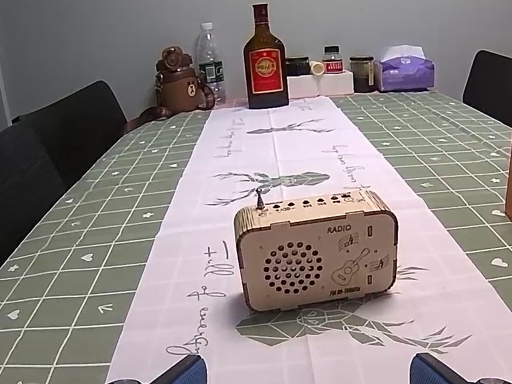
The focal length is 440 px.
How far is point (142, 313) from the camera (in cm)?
33.5
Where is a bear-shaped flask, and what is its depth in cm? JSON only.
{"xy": [178, 83], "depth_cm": 99.9}
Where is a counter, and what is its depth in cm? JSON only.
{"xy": [68, 241], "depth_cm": 45.8}
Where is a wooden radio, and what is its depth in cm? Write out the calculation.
Position in the image: (314, 249)
Opposite edges: (237, 255), (398, 243)
Span in pixels = √((398 - 237)² + (255 - 243)²) = 161 px
Physical span ≈ 11.4 cm
Depth = focal length × physical span / span in pixels = 440 × 11.4 / 161 = 31.2 cm
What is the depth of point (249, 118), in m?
0.903
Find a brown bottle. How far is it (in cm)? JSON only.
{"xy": [265, 66], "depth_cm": 94.5}
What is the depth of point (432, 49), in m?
1.117
